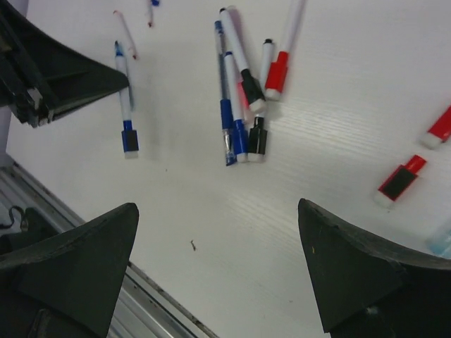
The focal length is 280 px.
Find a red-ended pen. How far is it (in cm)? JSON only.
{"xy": [404, 175], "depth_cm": 18.2}
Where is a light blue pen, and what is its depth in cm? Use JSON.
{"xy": [226, 107], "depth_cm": 27.0}
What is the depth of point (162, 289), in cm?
32.7
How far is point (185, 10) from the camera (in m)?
0.314
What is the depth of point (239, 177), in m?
0.268
